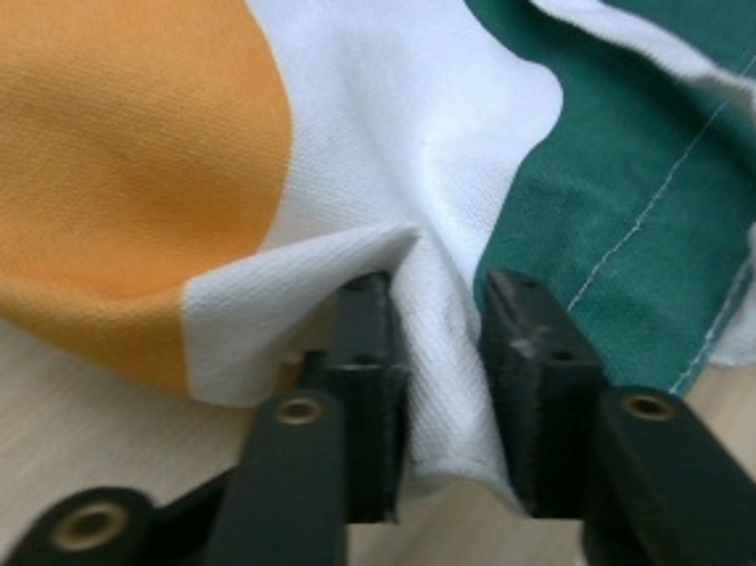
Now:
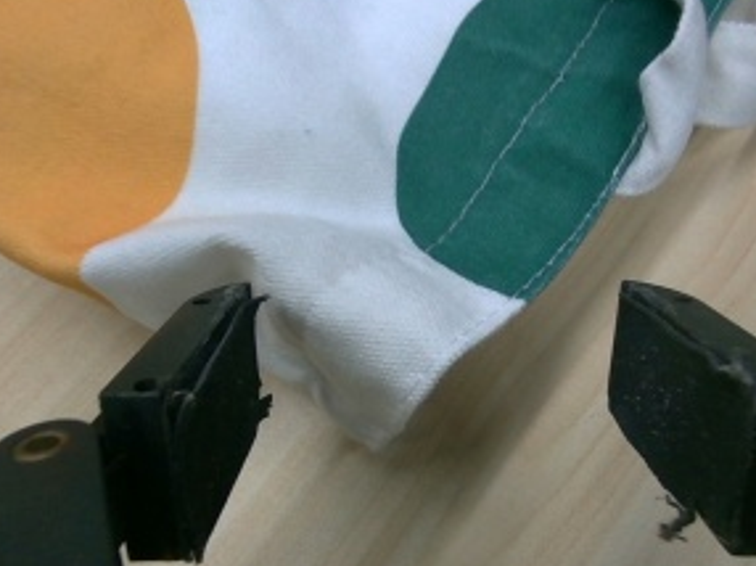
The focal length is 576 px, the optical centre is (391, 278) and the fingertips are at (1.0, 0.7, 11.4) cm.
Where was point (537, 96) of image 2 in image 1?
[611, 243]
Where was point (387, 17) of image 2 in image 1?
[440, 155]
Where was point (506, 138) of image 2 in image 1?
[574, 288]
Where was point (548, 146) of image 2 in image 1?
[625, 299]
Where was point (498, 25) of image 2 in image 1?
[566, 162]
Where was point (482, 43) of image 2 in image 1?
[549, 180]
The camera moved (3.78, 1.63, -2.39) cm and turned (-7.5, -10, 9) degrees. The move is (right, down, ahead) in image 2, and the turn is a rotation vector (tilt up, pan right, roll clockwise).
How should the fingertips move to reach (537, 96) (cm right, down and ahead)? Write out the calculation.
Same point in image 1: (611, 243)
Lens distortion: small
With the camera's turn undone = (611, 243) rotated by (7.5, 10, -9) degrees = (726, 113)
Disparity in x = 726 − 537 = 189 px
Pixels from centre = 726 − 391 = 335 px
Depth = (focal length × move right − pixels from centre × move ahead) ÷ disparity = (576 × 3.78 − 335 × (-2.39)) ÷ 189 = (2177.28 − (-800.65)) ÷ 189 = 2977.93 ÷ 189 = 15.8 cm
Right of the camera = (x − centre x) × depth ÷ focal length = (537 − 391) × 15.8 ÷ 576 = 4.0 cm
Down from the camera = (y − centre y) × depth ÷ focal length = (96 − 278) × 15.8 ÷ 576 = -5.0 cm
Offset = (right, down, depth) − fingertips = (4.0, -5.0, 15.8) − (1.0, 0.7, 11.4) = (3.0, -5.7, 4.4) cm
Between the fingers? no
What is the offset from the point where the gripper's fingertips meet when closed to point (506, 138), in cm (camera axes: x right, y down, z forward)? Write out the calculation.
Same point in image 1: (574, 288)
Lens distortion: small
With the camera's turn undone = (574, 288) rotated by (7.5, 10, -9) degrees = (688, 171)
Disparity in x = 688 − 506 = 182 px
Pixels from centre = 688 − 391 = 297 px
Depth = (focal length × move right − pixels from centre × move ahead) ÷ disparity = (576 × 3.78 − 297 × (-2.39)) ÷ 182 = (2177.28 − (-709.83)) ÷ 182 = 2887.11 ÷ 182 = 15.9 cm
Right of the camera = (x − centre x) × depth ÷ focal length = (506 − 391) × 15.9 ÷ 576 = 3.2 cm
Down from the camera = (y − centre y) × depth ÷ focal length = (138 − 278) × 15.9 ÷ 576 = -3.9 cm
Offset = (right, down, depth) − fingertips = (3.2, -3.9, 15.9) − (1.0, 0.7, 11.4) = (2.2, -4.6, 4.5) cm
Between the fingers? no
